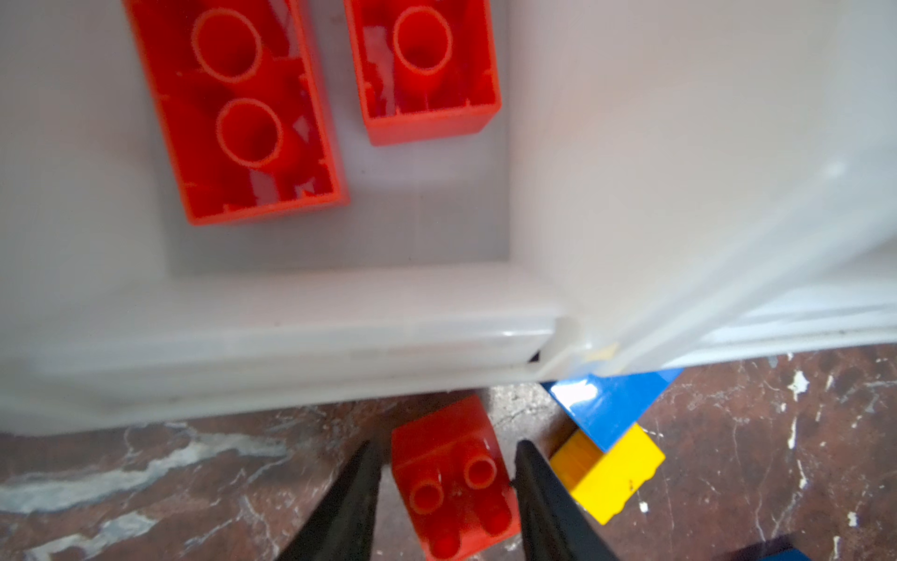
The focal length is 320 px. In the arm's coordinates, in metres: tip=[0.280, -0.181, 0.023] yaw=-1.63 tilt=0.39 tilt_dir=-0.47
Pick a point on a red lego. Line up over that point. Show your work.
Red lego: pixel (450, 472)
Where the gripper would land: (444, 461)
Offset right in the picture ~ 0.001 m
Offset up in the picture ~ -0.001 m
Picture right, in the arm's axes = (cos(yaw), sin(yaw)) = (cos(-1.63), sin(-1.63)) = (-0.059, -0.998)
Picture up, in the arm's axes = (-sin(yaw), cos(yaw)) = (0.998, -0.059)
Move = offset right * picture right + offset up * picture up = 0.001 * (-0.059, -0.998) + (-0.001) * (0.998, -0.059) = (-0.001, -0.001) m
New position = tip + move = (0.280, -0.181) + (-0.001, -0.001) = (0.279, -0.182) m
Distance to move = sqrt((-0.001)**2 + (-0.001)**2) = 0.001 m
Lined up before moving (within 0.02 m)? 0.001 < 0.02, so yes
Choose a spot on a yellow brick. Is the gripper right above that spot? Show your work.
Yellow brick: pixel (602, 478)
Where the gripper would land: (444, 461)
Offset right in the picture ~ 0.054 m
Offset up in the picture ~ -0.013 m
Picture right, in the arm's axes = (cos(yaw), sin(yaw)) = (cos(-1.63), sin(-1.63)) = (-0.059, -0.998)
Picture up, in the arm's axes = (-sin(yaw), cos(yaw)) = (0.998, -0.059)
Move = offset right * picture right + offset up * picture up = 0.054 * (-0.059, -0.998) + (-0.013) * (0.998, -0.059) = (-0.016, -0.053) m
New position = tip + move = (0.280, -0.181) + (-0.016, -0.053) = (0.264, -0.234) m
Distance to move = sqrt((-0.016)**2 + (-0.053)**2) = 0.055 m
Lined up (within 0.02 m)? 0.055 >= 0.02, so no
